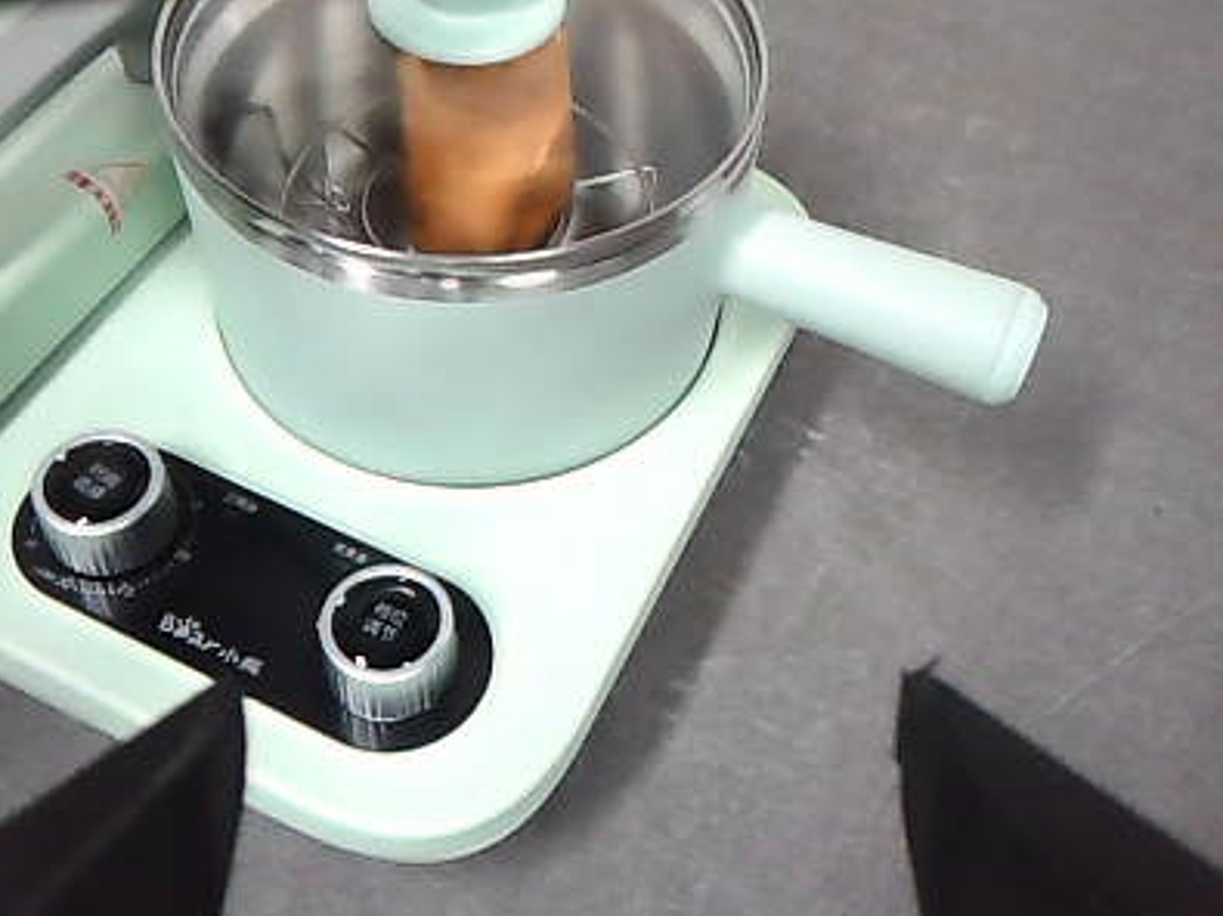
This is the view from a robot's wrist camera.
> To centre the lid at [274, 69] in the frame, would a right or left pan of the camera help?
left
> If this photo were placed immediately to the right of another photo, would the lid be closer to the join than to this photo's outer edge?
yes
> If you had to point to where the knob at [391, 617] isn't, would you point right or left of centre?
right
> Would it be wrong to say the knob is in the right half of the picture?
yes
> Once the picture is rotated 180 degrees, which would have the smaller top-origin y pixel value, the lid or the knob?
the knob
